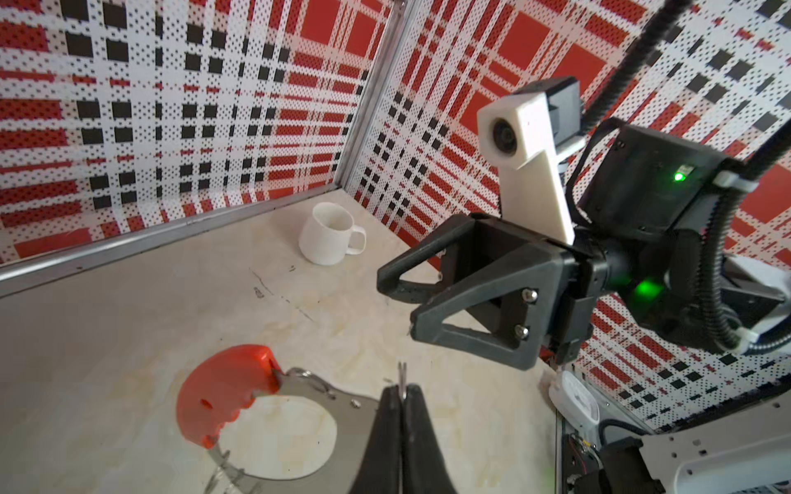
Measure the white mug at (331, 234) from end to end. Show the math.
True size ≈ 11.7 cm
Edge pixels: (305, 258), (351, 216)
Size in the image = sqrt((351 - 305)^2 + (258 - 216)^2) = 62 px
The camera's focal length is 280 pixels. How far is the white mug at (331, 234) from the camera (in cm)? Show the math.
Distance = focal length * true size / size in the image = 280 * 11.7 / 62 = 52.8 cm
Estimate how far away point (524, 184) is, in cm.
16.9
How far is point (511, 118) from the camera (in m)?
0.142
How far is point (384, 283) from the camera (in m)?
0.170
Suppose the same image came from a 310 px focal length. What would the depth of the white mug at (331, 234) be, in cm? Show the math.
Distance = focal length * true size / size in the image = 310 * 11.7 / 62 = 58.5 cm
